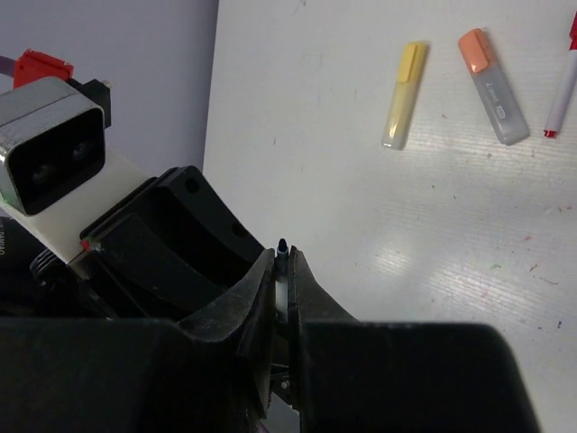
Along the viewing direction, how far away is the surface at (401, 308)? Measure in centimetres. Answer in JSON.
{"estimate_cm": 42.2}

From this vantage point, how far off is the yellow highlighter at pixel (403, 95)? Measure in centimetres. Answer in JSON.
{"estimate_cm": 40.1}

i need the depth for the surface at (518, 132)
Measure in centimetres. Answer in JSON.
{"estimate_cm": 32.5}

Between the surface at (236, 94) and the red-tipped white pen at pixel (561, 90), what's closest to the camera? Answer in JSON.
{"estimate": "red-tipped white pen at pixel (561, 90)"}

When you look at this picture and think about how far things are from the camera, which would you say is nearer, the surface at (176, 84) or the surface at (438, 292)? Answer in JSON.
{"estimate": "surface at (438, 292)"}

